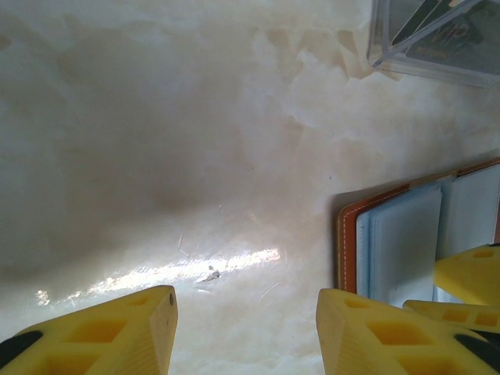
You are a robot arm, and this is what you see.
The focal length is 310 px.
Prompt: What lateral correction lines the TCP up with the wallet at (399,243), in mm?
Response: 82 mm to the right

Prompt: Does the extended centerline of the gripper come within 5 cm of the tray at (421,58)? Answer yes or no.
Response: no

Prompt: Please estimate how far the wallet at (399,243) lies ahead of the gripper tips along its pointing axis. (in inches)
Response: about 2.7 in

